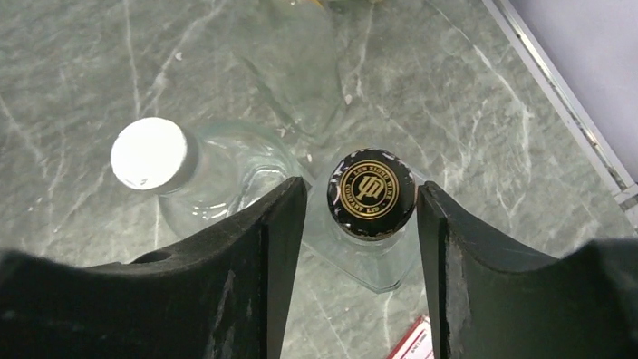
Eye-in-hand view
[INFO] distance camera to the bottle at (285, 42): 9.0 in
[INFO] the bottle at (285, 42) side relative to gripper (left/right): left
